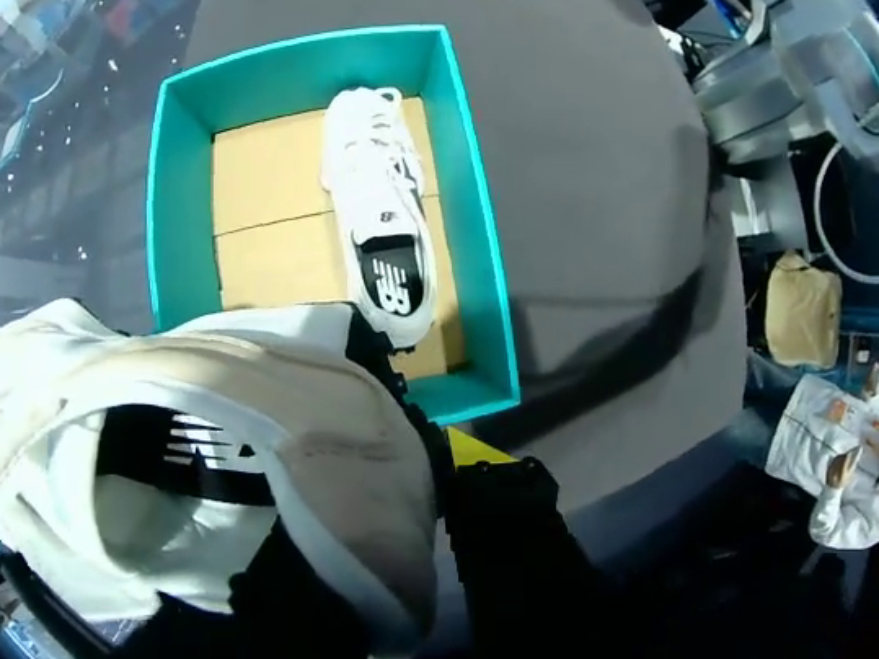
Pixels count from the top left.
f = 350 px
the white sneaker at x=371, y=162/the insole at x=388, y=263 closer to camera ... The white sneaker.
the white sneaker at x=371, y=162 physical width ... 7.3 centimeters.
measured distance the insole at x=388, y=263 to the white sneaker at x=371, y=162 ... 10.3 centimeters.
